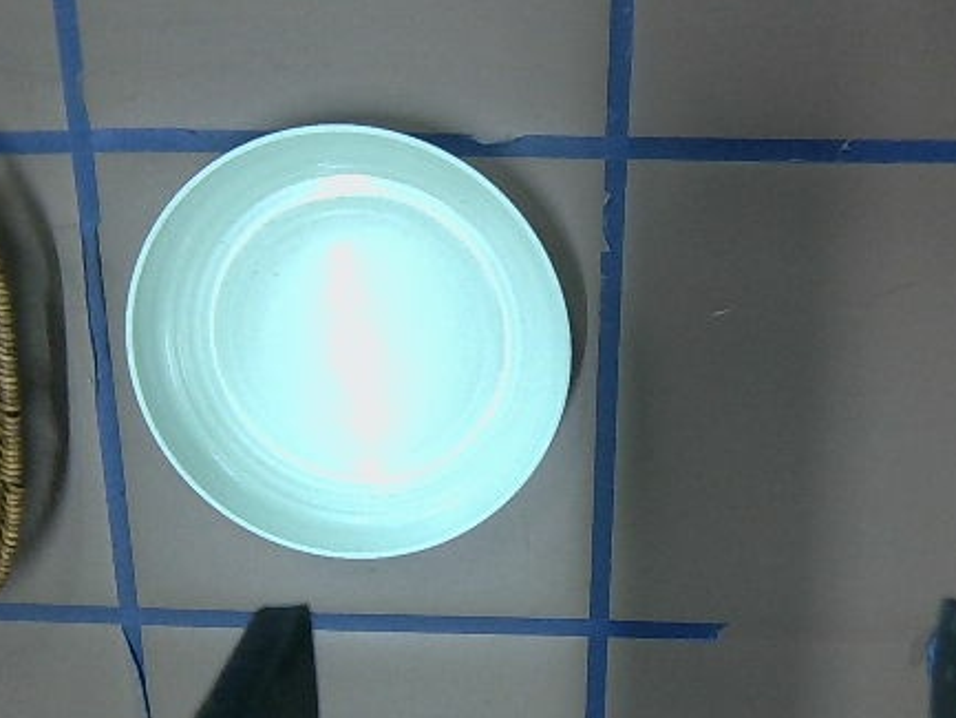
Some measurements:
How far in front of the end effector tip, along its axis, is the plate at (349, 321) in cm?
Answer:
roughly 31.7 cm
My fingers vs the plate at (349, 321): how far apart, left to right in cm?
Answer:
10.9 cm to the left
